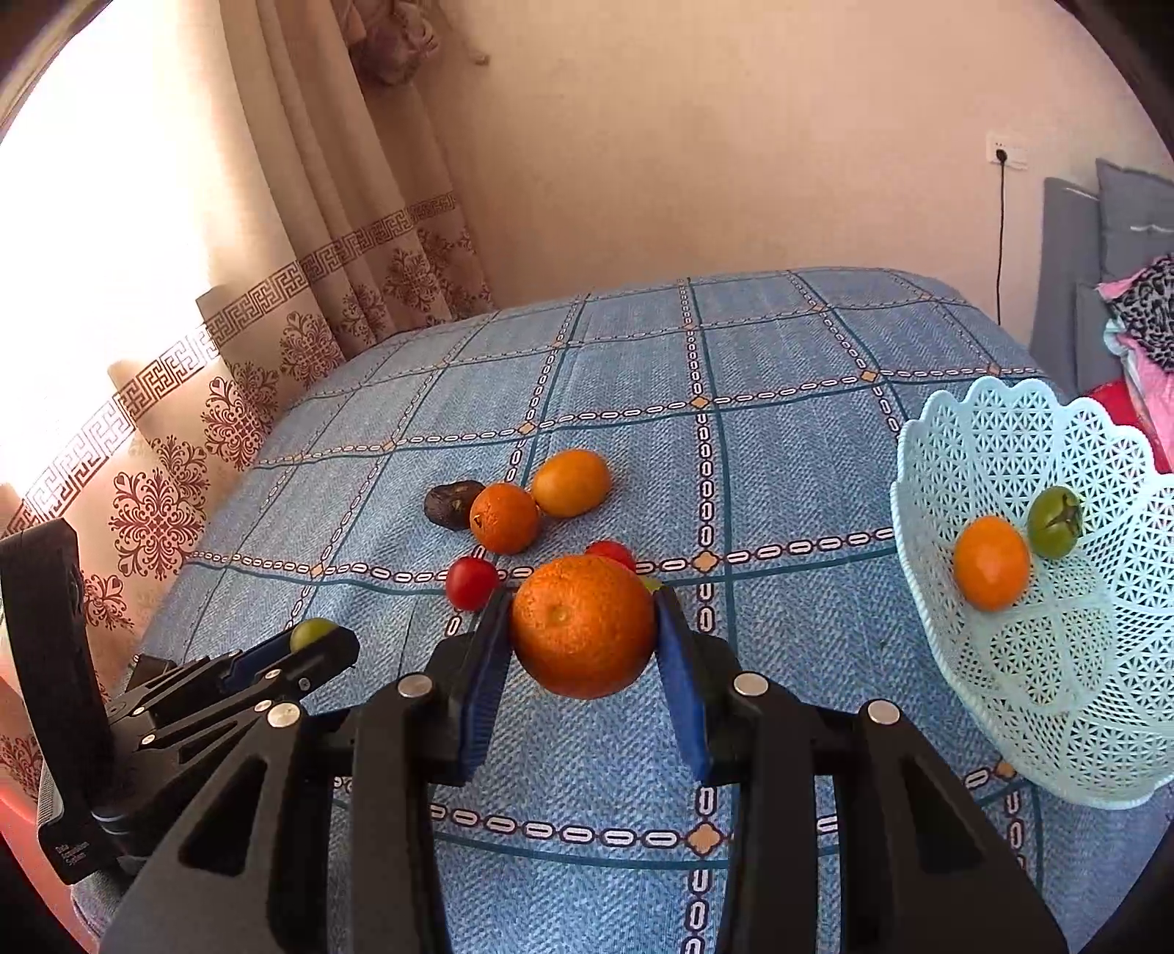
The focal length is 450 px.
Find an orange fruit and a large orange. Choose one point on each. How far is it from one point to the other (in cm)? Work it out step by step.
Orange fruit: at (585, 621), depth ≈ 10.0 cm
Large orange: at (503, 514), depth ≈ 22.9 cm
Difference in the image plane ≈ 4.4 cm
Depth difference = 22.9 − 10.0 = 12.9 cm
Total distance = √(difference in the image plane² + depth difference²) = √(4.4² + 12.9²) = 13.6 cm
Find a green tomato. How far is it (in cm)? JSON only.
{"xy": [307, 630], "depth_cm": 16.8}
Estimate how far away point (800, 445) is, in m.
0.244
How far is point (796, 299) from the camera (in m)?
0.380
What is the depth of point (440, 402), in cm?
38.0
